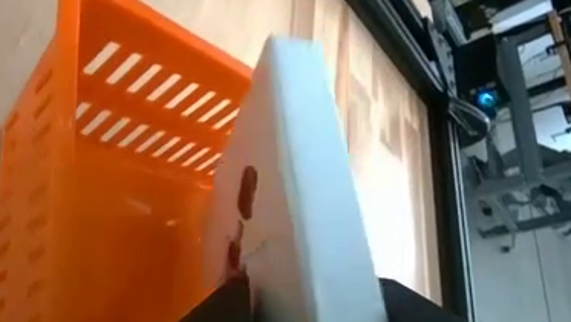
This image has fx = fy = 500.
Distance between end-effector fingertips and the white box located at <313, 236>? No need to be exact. Approximately 1in
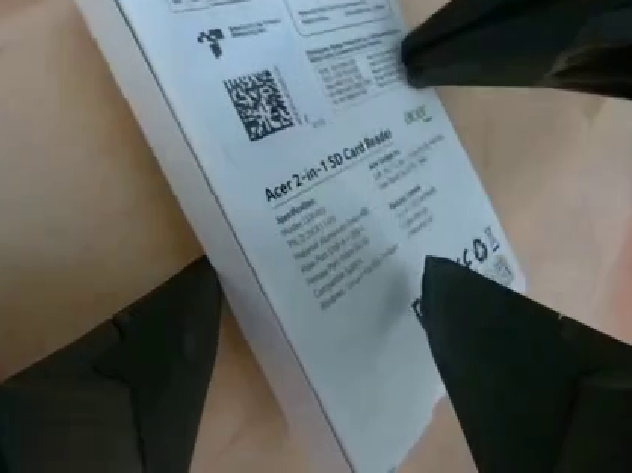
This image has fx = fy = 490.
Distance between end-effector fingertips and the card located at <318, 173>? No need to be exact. Approximately 1in
